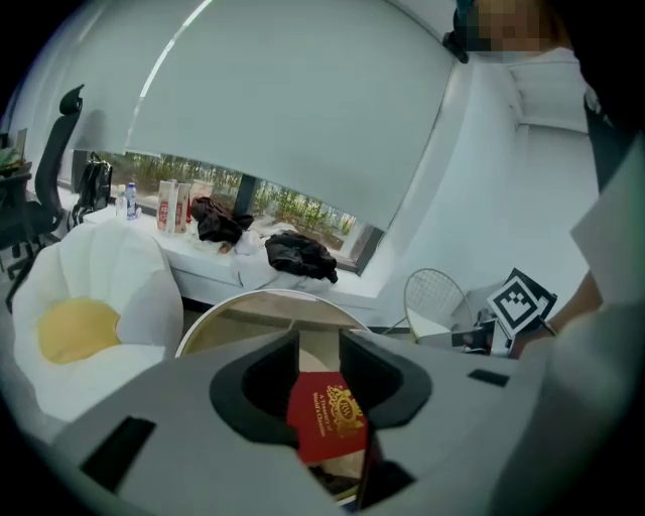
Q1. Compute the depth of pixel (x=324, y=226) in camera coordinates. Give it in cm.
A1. Pixel (x=324, y=226) sits 128.1 centimeters from the camera.

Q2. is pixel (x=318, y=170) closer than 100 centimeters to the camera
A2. yes

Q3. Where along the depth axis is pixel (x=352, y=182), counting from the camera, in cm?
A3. Looking through the camera, pixel (x=352, y=182) is about 78.5 centimeters away.

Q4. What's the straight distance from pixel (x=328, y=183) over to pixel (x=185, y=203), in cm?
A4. The distance from pixel (x=328, y=183) to pixel (x=185, y=203) is 77.4 centimeters.

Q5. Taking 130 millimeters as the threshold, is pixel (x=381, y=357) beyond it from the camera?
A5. no

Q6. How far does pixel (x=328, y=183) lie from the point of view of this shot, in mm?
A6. From where the picture was taken, pixel (x=328, y=183) is about 760 millimeters away.

